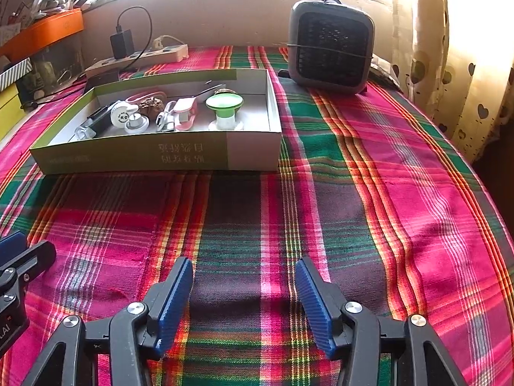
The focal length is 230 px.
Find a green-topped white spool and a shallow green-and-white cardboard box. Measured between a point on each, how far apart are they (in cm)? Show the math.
Green-topped white spool: at (224, 109), depth: about 18.5 cm
Shallow green-and-white cardboard box: at (153, 157), depth: about 16.4 cm
Difference in the image plane: about 6.8 cm
Depth difference = 18.5 - 16.4 = 2.1 cm
Total distance = sqrt(difference in the image plane^2 + depth difference^2) = sqrt(6.8^2 + 2.1^2) = 7.1 cm
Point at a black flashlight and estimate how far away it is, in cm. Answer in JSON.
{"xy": [93, 124], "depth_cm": 20.0}
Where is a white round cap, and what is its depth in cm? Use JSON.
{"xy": [122, 113], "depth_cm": 21.0}
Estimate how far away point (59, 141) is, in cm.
19.8
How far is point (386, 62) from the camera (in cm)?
34.2
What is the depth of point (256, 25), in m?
0.467
